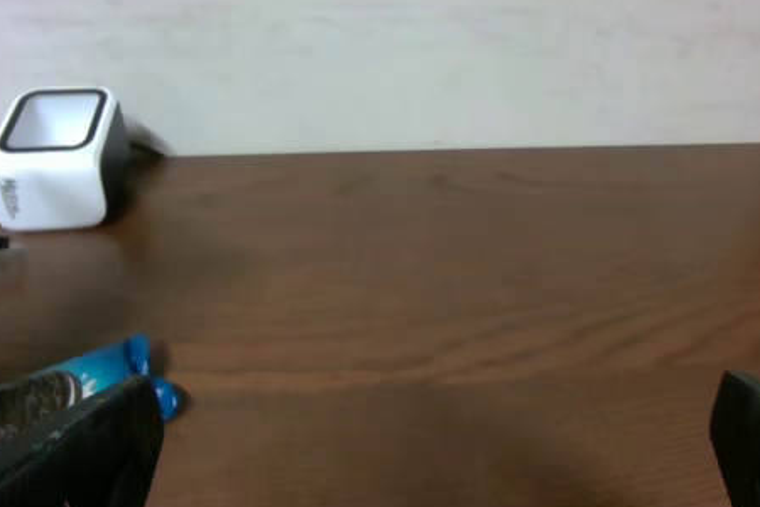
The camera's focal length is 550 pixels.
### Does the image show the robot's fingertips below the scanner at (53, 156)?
yes

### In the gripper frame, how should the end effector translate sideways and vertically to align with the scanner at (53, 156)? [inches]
11.5 inches to the left / 2.1 inches down

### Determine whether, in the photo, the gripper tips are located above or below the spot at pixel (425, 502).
above

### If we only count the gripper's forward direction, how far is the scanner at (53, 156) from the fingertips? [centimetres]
32.8 centimetres

